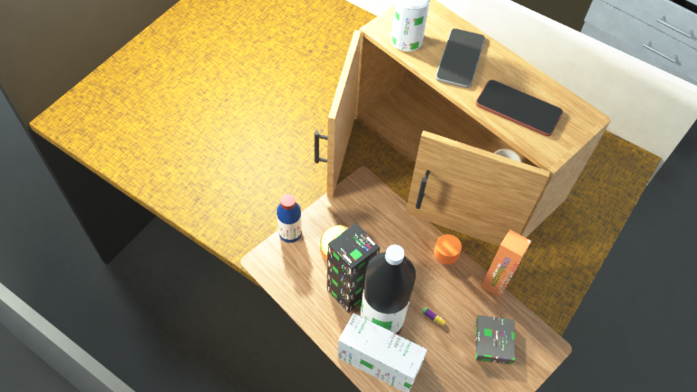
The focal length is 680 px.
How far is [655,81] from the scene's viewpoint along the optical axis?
1.51 meters

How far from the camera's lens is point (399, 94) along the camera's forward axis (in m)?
1.71

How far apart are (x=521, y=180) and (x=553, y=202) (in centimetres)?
21.7

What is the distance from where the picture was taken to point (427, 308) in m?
1.40

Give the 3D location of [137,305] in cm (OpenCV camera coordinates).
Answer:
(-69.0, 36.0, 219.5)

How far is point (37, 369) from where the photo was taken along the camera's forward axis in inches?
81.47

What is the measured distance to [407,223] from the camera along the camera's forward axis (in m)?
1.52

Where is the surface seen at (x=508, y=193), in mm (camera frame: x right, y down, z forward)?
(313, -5, 1333)

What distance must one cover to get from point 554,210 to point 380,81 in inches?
19.92

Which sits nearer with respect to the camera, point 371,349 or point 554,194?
point 371,349

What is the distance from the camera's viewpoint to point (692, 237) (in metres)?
2.41

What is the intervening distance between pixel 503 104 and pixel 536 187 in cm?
17.5

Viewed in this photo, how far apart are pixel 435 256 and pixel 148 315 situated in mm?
1122

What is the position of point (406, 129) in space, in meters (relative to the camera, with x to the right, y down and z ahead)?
(0.140, -0.162, 1.652)

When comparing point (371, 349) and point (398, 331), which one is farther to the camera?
point (398, 331)

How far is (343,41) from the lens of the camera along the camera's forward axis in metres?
1.82

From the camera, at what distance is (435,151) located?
4.317 feet

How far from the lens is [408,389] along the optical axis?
129.3cm

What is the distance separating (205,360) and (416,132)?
1016 millimetres

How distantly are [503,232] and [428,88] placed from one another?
45.1cm
